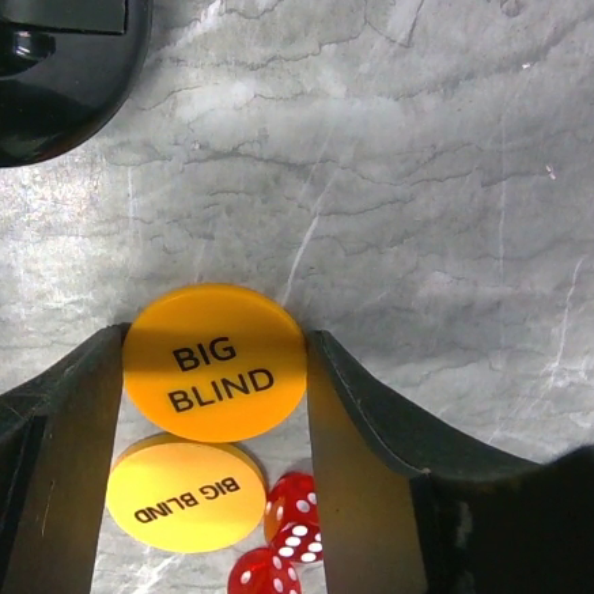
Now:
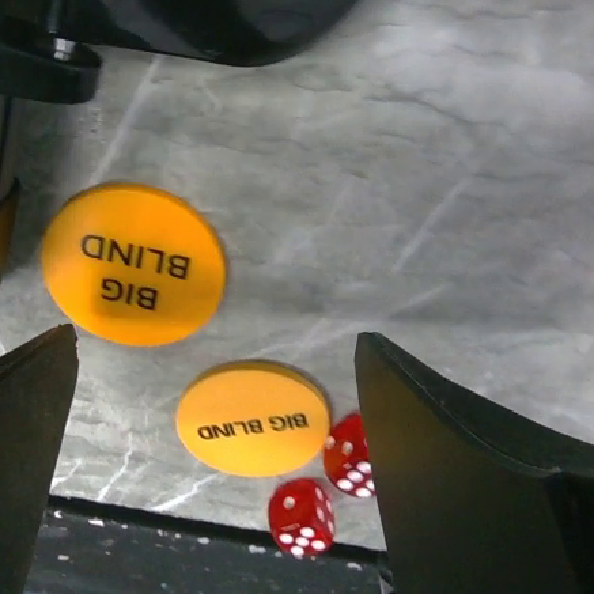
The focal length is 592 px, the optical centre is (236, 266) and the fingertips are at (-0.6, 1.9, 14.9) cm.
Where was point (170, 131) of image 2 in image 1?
[12, 231]
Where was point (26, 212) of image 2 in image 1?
out of view
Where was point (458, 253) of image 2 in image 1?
[335, 294]
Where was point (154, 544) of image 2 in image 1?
out of view
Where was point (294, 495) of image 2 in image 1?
[250, 567]
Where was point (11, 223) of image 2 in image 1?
out of view
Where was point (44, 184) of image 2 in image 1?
out of view
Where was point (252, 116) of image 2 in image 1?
[83, 201]
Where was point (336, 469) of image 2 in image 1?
[275, 537]
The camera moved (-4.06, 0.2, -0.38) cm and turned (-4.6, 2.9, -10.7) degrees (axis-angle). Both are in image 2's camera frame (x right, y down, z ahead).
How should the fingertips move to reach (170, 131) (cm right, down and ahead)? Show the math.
Same point in image 1: (12, 231)
Lens distortion: small
Corrected for the turn = (12, 231) rotated by (4.6, -2.9, 10.7) degrees = (-10, 137)
Parallax in x = -10 - 170 = -180 px
Pixels from centre = -10 - 236 = -246 px
Depth = (focal length × move right - pixels from centre × move ahead) / parallax = (592 × (-4.06) - (-246) × (-0.38)) / (-180) = (-2403.52 - 93.48) / (-180) = -2497 / (-180) = 13.9 cm
Right of the camera = (x - centre x) × depth / focal length = (170 - 236) × 13.9 / 592 = -1.5 cm
Down from the camera = (y - centre y) × depth / focal length = (131 - 266) × 13.9 / 592 = -3.2 cm
Offset = (right, down, depth) - fingertips = (-1.5, -3.2, 13.9) - (-0.6, 1.9, 14.9) = (-0.9, -5.1, -1.0) cm
If I closed now, would that point be between the fingertips? no
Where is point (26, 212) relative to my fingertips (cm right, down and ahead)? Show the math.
Same point in image 1: out of view, so can't triangulate
Depth by eye ≈ 15.2 cm
Right of the camera = (x - centre x) × depth / focal length = (26 - 236) × 15.2 / 592 = -5.4 cm
Down from the camera = (y - centre y) × depth / focal length = (212 - 266) × 15.2 / 592 = -1.4 cm
Offset = (right, down, depth) - fingertips = (-5.4, -1.4, 15.2) - (-0.6, 1.9, 14.9) = (-4.8, -3.3, 0.3) cm
If I closed now, would that point be between the fingertips? no
